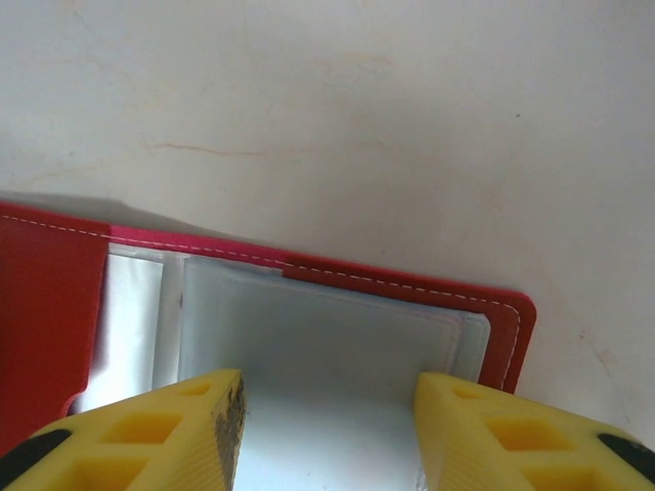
<question>From where this photo was taken, how far away is the spot at (262, 58)? Answer in inches.</question>
<answer>3.5 inches.</answer>
<question>Depth reading at the spot at (112, 180)? Answer in inches.</question>
<answer>3.9 inches.</answer>
<question>For this image, determine the depth of the spot at (617, 237). Answer in inches.</question>
<answer>3.4 inches.</answer>
<question>Could you estimate how far the spot at (599, 363) is from the camera? Answer in inches.</question>
<answer>3.6 inches.</answer>
<question>The spot at (584, 122) is how far from the camera? Answer in inches.</question>
<answer>3.3 inches.</answer>
<question>Depth reading at the spot at (635, 205)? Answer in inches.</question>
<answer>3.3 inches.</answer>
